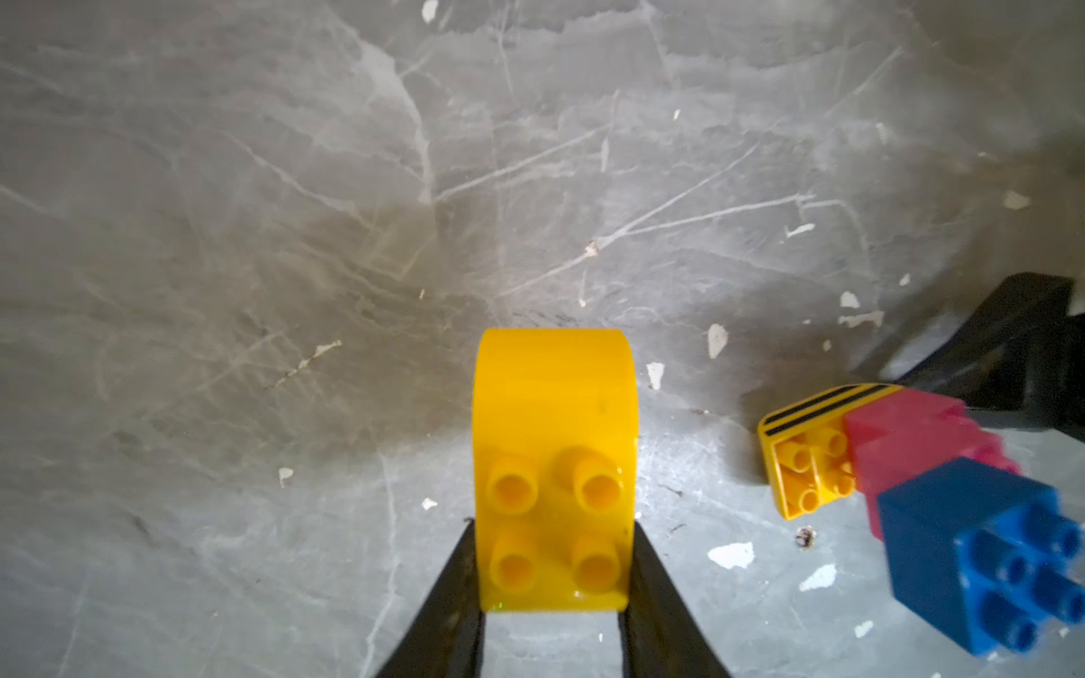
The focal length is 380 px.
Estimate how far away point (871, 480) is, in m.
0.130
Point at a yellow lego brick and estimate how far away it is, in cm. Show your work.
Position in the image: (555, 379)
Opposite edges: (474, 470), (636, 470)
Size in the image = 636 - 474 = 162 px
True size ≈ 3.1 cm
Depth = focal length × true size / size in the image = 380 × 3.1 / 162 = 7.3 cm
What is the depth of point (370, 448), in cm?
13.7
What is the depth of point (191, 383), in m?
0.125
